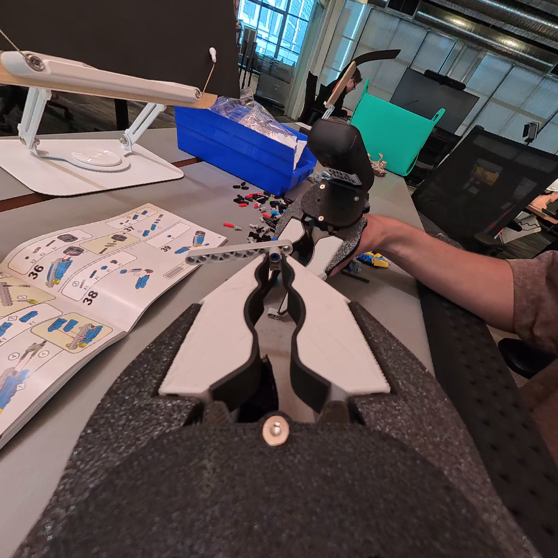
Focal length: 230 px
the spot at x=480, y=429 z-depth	21.2 centimeters.
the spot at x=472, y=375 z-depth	25.9 centimeters.
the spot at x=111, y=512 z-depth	4.1 centimeters.
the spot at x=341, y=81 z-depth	126.4 centimeters.
